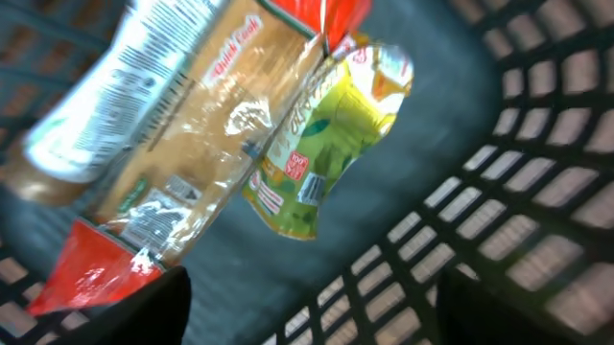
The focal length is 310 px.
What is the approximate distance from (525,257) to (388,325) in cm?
7.7

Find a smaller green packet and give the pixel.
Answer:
(326, 135)

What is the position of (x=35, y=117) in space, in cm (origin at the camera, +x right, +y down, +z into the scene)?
(-18.3, -3.8, 20.7)

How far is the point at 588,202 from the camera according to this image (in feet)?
0.43

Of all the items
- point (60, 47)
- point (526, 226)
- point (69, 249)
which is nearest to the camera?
point (526, 226)

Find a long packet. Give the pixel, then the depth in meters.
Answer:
(183,144), 0.196 meters

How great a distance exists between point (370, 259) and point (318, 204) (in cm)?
6.4

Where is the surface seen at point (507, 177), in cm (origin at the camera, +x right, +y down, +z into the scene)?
(11.4, 0.2, 17.8)

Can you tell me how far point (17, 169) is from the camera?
0.640ft

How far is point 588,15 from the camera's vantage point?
139mm

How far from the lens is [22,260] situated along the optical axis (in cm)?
24.4

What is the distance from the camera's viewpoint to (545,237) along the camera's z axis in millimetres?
136

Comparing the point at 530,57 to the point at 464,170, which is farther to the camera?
the point at 464,170

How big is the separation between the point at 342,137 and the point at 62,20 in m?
0.17

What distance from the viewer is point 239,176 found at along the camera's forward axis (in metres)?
0.20

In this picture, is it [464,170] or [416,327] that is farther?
[464,170]

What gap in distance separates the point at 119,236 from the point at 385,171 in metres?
0.19

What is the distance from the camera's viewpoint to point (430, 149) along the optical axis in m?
0.23

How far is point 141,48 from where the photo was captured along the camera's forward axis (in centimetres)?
17.7
